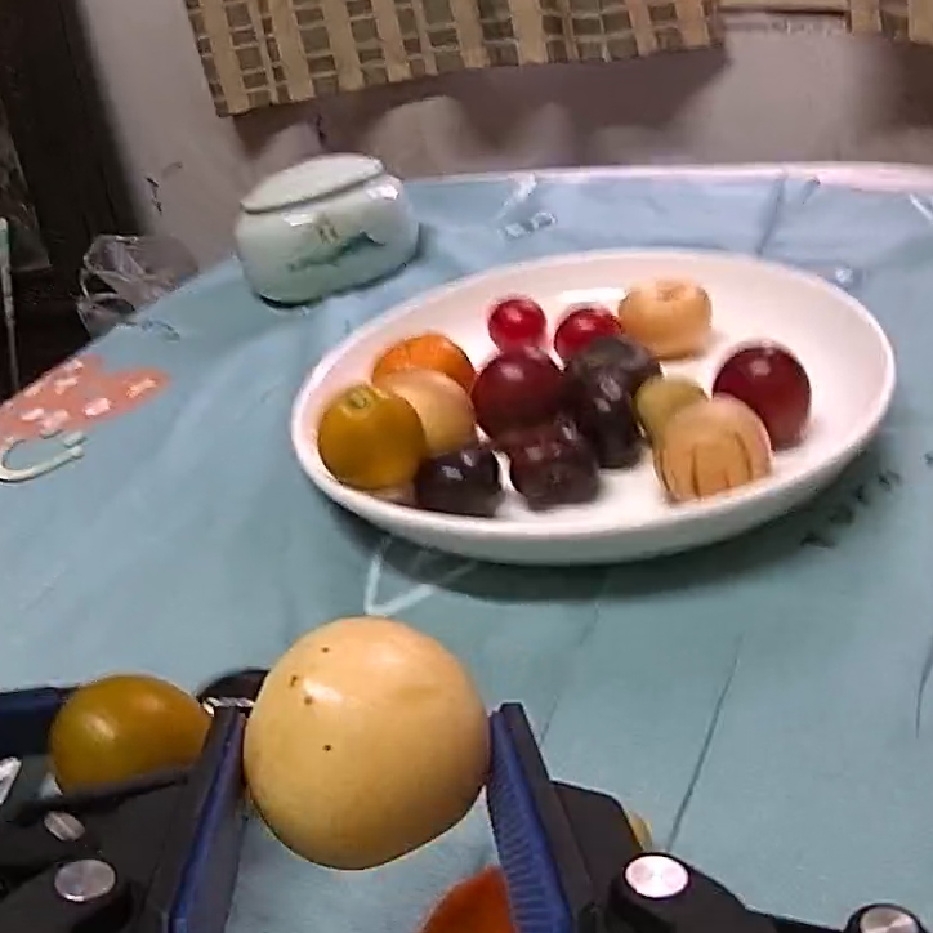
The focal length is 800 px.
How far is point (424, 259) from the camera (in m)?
0.559
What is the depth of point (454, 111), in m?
1.151
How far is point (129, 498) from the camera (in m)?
0.377
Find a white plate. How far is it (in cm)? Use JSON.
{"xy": [759, 300], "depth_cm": 34.2}
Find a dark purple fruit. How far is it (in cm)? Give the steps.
Position in the image: (459, 481)
Edge pixels: (414, 481), (501, 481)
Apparent size = 501 - 414 = 87 px
Actual size ~ 3.0 cm
Depth = focal length * actual size / apparent size = 800 * 3.0 / 87 = 27.6 cm
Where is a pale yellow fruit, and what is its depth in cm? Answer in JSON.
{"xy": [366, 748], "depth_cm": 10.4}
